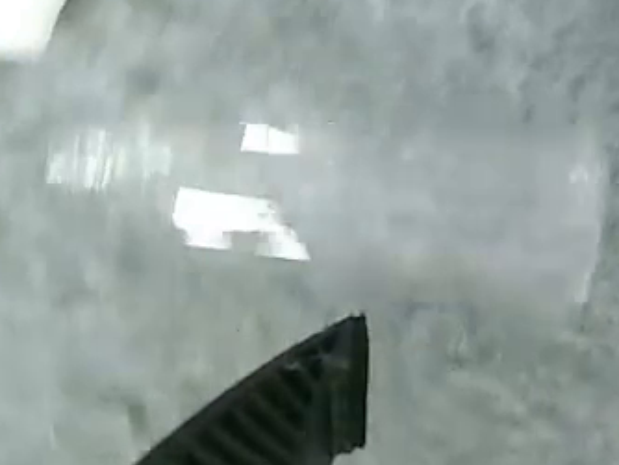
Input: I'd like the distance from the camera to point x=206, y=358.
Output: ~22.4 cm
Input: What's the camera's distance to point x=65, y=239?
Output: ~21.5 cm
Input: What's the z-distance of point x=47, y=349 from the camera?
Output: ~22.9 cm
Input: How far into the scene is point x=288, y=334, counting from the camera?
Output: ~21.7 cm
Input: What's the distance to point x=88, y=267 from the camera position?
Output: ~21.7 cm
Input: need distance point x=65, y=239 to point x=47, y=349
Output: ~3.3 cm
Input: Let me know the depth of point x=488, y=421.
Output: ~22.0 cm
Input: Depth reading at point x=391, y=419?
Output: ~22.4 cm
